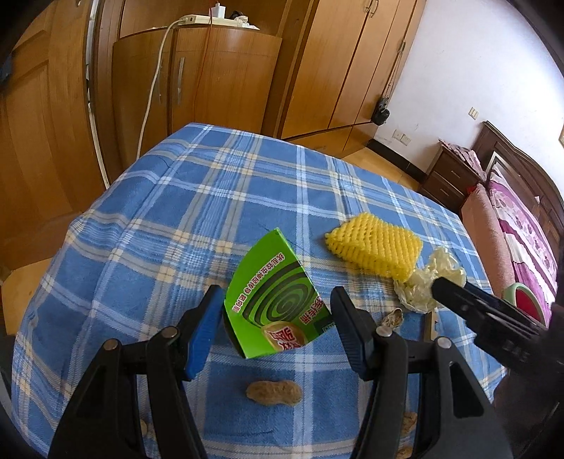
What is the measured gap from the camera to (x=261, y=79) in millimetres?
594

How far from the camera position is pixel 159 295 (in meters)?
0.132

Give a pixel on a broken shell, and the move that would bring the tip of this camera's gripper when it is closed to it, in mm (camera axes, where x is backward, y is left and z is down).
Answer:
(393, 319), offset (-24, -97, 38)

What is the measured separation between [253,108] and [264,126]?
10.4 cm

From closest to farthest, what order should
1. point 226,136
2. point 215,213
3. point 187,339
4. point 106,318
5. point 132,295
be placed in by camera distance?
point 187,339
point 106,318
point 132,295
point 215,213
point 226,136

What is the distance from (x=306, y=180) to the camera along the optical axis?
26.6cm

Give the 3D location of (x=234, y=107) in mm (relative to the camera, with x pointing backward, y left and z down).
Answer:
(-620, 147, -415)

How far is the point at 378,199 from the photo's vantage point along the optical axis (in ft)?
0.928

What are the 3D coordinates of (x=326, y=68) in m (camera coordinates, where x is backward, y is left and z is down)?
(-0.668, -0.188, -0.660)

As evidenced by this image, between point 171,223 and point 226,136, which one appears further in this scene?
point 226,136

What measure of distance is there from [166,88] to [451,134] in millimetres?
2176

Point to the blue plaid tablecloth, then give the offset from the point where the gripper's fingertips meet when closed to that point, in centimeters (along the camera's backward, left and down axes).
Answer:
(198,211), offset (-6.1, 7.5, -5.5)

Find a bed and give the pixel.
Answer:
[521,230]

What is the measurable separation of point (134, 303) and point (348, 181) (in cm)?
29.1

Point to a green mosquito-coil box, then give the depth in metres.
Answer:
(271, 300), 0.116 metres

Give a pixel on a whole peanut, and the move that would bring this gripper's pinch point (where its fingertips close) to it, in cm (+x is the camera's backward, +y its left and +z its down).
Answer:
[273, 391], offset (2.9, 0.3, 5.7)

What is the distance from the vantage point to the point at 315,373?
0.122m

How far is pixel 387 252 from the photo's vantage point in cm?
16.7

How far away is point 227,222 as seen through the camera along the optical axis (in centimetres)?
19.1

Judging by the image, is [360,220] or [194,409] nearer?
[194,409]

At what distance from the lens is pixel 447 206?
4.761ft

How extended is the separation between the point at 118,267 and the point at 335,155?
147.6 cm
